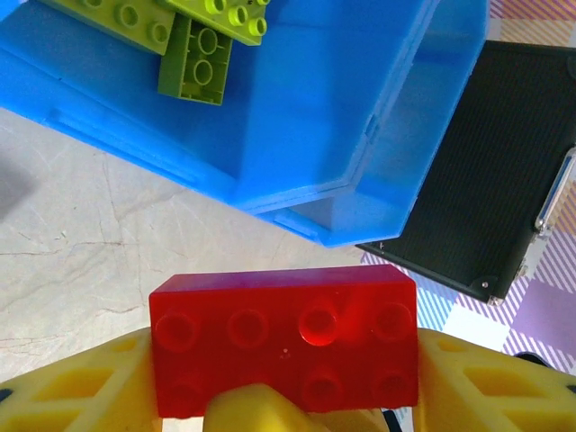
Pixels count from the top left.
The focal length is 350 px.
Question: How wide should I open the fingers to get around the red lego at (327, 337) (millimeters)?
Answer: Approximately 29 millimeters.

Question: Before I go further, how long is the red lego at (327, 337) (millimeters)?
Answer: Approximately 61 millimeters.

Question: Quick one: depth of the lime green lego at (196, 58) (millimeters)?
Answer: Approximately 184 millimeters.

